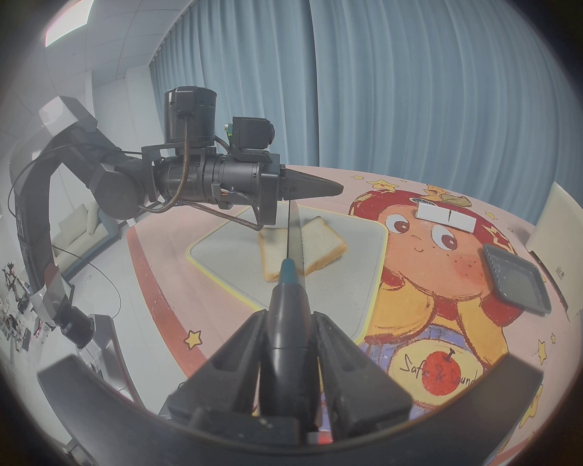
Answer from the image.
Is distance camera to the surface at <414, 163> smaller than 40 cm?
No
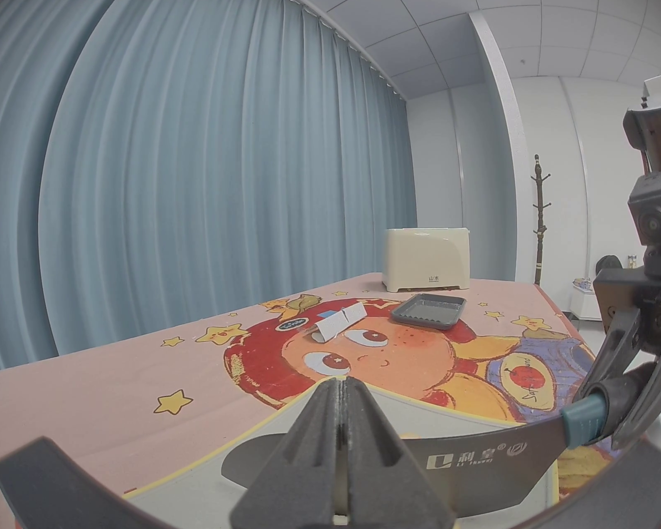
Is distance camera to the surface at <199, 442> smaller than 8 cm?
No
